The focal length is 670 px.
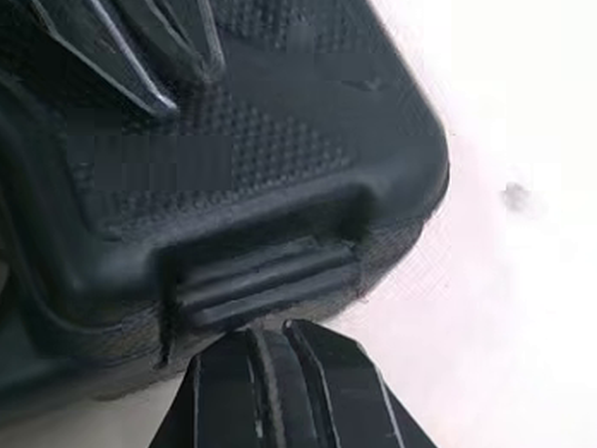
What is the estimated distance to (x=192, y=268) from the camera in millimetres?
87

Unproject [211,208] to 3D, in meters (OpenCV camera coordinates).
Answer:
(-0.011, -0.002, 0.086)

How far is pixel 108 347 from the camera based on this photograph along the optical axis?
0.290 feet

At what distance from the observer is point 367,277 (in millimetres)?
102

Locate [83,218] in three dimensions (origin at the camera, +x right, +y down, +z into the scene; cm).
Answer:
(-2.6, -0.1, 8.1)

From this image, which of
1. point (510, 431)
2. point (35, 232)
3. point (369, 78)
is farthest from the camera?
point (510, 431)

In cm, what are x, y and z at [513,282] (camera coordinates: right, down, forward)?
(4.6, 1.3, 15.2)

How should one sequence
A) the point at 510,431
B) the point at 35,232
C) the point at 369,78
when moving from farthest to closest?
the point at 510,431
the point at 369,78
the point at 35,232

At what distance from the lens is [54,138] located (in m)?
0.08

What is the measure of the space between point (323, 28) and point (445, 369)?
74 millimetres

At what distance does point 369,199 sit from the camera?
3.70 inches

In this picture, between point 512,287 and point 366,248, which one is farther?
point 512,287

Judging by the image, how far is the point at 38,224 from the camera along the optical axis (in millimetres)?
81

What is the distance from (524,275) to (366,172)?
0.07 meters

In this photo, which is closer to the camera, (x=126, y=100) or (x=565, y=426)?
(x=126, y=100)

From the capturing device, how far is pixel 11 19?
0.09m

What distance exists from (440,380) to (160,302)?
0.07 m

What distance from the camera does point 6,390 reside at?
0.09 meters

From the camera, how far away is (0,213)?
8.7 centimetres

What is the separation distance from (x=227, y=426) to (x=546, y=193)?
0.12 metres

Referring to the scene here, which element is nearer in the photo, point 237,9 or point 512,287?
point 237,9

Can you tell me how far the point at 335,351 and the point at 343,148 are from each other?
0.03 metres

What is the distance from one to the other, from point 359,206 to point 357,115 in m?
0.01
